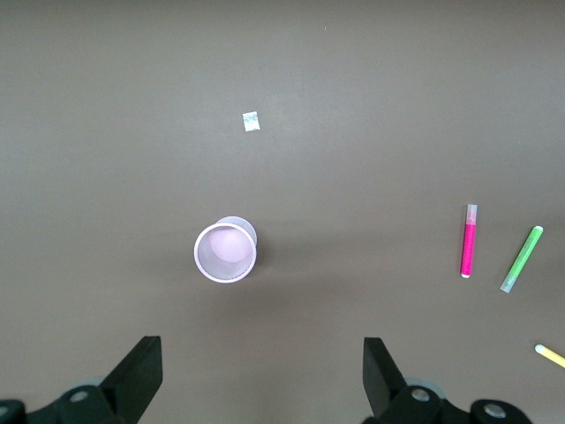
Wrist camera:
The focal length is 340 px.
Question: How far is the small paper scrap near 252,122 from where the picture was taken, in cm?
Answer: It's roughly 57.2 centimeters from the lens.

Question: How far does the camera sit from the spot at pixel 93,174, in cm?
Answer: It's 57.5 centimeters away.

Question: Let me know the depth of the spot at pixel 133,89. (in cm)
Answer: Approximately 55.9 centimeters.

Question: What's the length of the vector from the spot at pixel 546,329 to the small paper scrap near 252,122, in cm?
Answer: Somewhere around 66.4 centimeters.

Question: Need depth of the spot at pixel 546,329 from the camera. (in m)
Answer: 0.639 meters, roughly.

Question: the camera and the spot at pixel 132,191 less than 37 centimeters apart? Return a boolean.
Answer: false

